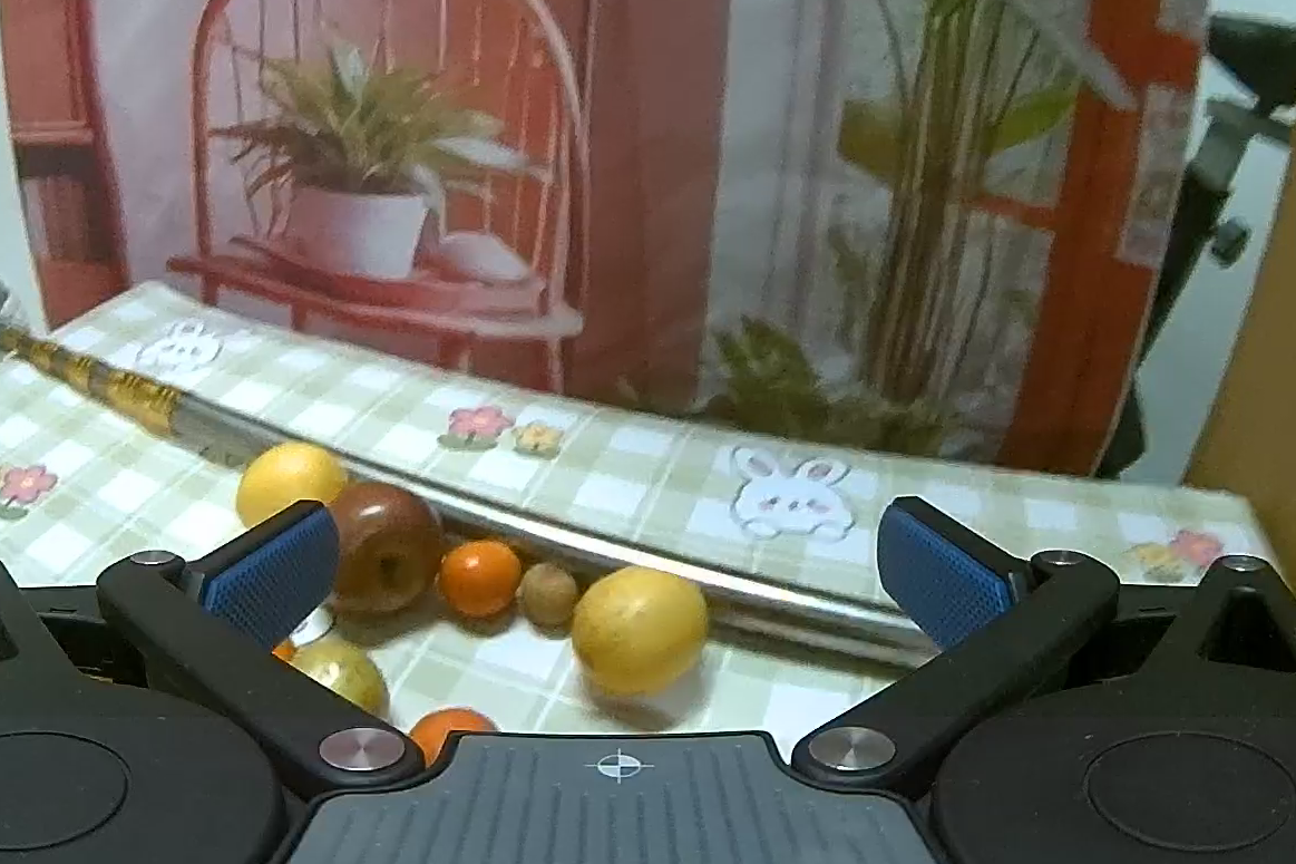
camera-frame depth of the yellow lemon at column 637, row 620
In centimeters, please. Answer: 31.9
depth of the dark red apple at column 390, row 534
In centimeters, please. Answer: 35.5
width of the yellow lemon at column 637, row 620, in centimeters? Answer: 5.6
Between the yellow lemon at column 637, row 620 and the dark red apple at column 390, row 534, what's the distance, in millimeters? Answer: 118
